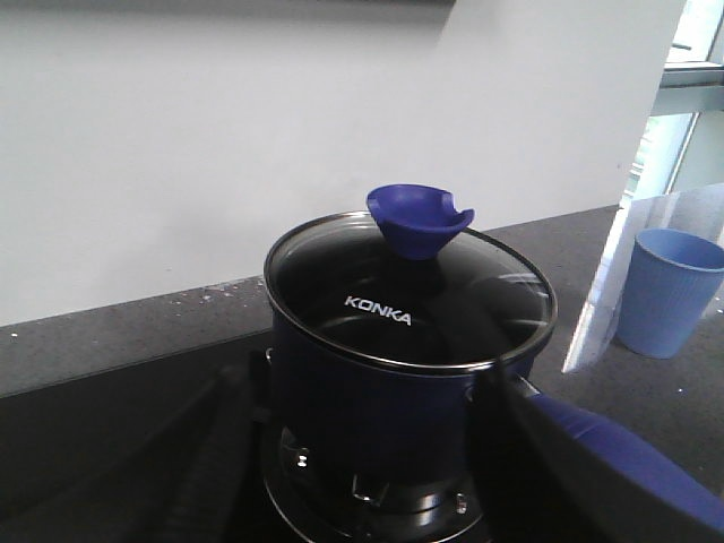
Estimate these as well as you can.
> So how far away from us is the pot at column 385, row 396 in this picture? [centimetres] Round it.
27cm.
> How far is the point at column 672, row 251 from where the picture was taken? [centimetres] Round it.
53cm.
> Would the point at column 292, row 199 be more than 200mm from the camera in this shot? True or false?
True.
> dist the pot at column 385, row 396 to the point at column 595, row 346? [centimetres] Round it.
33cm.
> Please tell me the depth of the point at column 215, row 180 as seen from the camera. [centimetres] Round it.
52cm.
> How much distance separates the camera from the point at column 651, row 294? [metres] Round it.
0.50m.
